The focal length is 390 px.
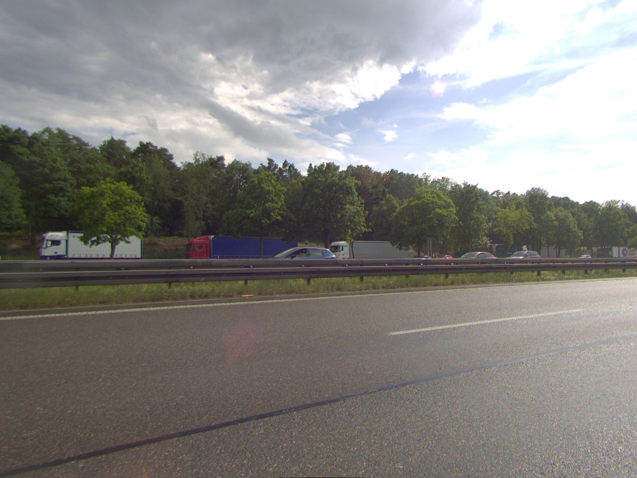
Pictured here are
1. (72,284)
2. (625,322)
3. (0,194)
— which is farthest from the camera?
(0,194)

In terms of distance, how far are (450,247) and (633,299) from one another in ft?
194

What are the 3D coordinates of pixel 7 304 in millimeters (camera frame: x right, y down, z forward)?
(-6177, 1243, 7919)

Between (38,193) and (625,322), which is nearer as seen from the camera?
(625,322)

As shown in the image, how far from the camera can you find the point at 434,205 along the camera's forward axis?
51.0m

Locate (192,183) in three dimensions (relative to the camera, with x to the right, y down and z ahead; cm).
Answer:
(-2106, -894, 6607)

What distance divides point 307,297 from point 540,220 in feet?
232

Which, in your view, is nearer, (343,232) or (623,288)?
(623,288)

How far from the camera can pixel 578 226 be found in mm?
76047

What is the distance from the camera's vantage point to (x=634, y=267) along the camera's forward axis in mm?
21834

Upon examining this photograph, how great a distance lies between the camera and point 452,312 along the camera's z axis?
8066 mm

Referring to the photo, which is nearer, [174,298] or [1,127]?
[174,298]

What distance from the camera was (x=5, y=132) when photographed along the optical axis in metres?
52.0

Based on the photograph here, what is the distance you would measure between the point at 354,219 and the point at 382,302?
3596 cm

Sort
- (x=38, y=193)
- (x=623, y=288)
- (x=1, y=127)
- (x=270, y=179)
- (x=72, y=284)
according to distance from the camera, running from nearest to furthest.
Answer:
(x=72, y=284) < (x=623, y=288) < (x=270, y=179) < (x=38, y=193) < (x=1, y=127)

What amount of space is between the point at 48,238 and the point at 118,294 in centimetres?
4090

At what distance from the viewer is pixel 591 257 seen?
20042mm

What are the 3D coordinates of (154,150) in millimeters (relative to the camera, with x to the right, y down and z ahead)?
(-29356, -15231, 70985)

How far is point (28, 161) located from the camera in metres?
50.0

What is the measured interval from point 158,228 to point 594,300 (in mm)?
77276

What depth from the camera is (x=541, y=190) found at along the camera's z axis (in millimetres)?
71314

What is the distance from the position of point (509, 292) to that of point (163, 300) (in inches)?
371

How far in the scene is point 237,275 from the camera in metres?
10.6
